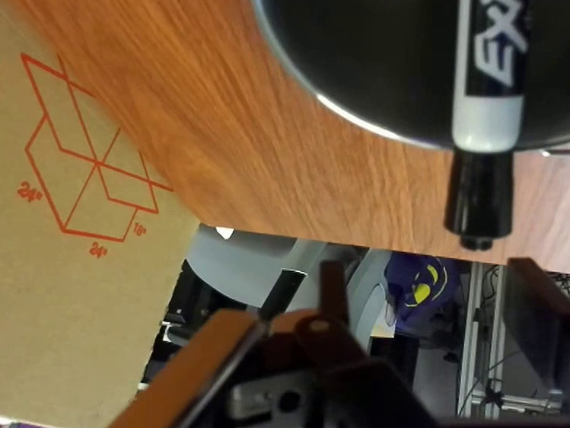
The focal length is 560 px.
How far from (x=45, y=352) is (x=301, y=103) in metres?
0.202

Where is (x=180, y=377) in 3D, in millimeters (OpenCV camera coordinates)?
(-19, 30, 104)

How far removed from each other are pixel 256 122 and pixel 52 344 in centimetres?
17.4

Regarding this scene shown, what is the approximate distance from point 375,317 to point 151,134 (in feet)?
3.586

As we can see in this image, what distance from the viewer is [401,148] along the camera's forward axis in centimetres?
27.9

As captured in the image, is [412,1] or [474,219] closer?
[474,219]

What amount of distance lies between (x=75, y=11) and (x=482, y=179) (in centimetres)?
20.1

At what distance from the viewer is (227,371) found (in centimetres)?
10.6

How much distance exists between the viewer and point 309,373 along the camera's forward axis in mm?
111

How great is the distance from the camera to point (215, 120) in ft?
1.001

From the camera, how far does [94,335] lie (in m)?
0.366

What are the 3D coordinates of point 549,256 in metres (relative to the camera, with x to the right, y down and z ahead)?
(0.167, 0.027, 0.339)

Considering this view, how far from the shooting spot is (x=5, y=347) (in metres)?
0.300

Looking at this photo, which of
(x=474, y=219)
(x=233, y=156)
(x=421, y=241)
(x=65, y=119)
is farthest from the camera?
(x=421, y=241)

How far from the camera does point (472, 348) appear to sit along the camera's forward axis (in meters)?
2.085

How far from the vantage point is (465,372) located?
2.032m

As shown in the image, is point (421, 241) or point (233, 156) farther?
point (421, 241)
